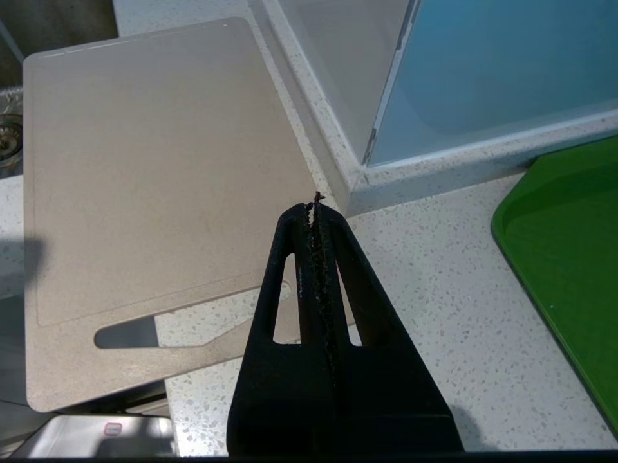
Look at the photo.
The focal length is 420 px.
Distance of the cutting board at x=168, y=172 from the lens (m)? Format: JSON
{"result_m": 0.373}
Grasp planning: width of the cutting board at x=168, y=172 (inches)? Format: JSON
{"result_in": 9.7}
